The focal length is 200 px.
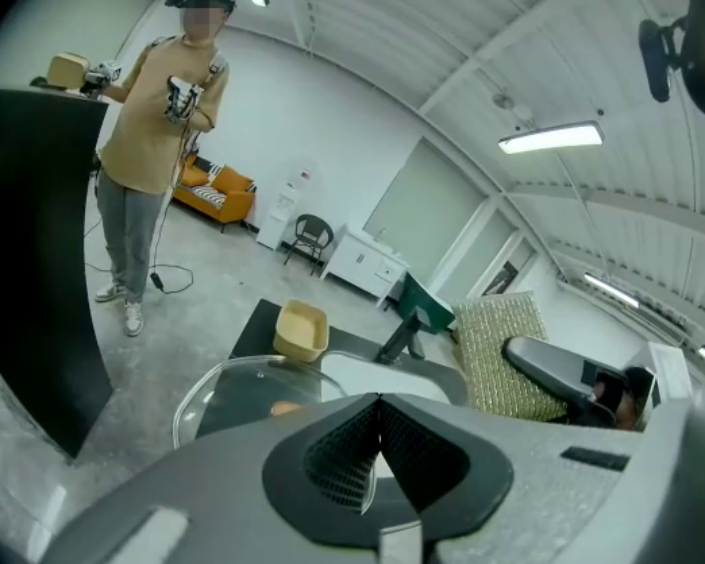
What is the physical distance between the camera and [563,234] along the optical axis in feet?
8.347

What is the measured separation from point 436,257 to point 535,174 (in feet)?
6.833

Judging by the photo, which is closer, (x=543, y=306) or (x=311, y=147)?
(x=311, y=147)

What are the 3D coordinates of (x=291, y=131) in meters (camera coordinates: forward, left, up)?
(2.532, 0.913, 2.121)

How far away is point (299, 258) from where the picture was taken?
3.112 m

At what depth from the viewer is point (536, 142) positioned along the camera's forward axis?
124.2 centimetres

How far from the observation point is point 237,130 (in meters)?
2.437

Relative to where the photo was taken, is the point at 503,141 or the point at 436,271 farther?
the point at 436,271

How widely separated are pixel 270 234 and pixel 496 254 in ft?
13.265

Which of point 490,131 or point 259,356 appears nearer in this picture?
point 259,356

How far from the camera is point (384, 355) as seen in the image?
22.98 inches

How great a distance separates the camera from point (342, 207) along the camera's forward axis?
3005 millimetres

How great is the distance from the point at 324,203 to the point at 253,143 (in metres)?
1.380

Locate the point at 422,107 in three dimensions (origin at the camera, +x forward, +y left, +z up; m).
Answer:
(2.216, -0.863, 2.416)

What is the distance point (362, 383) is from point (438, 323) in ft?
9.750

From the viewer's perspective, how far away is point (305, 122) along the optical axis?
249.6 cm

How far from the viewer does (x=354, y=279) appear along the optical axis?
292.6cm
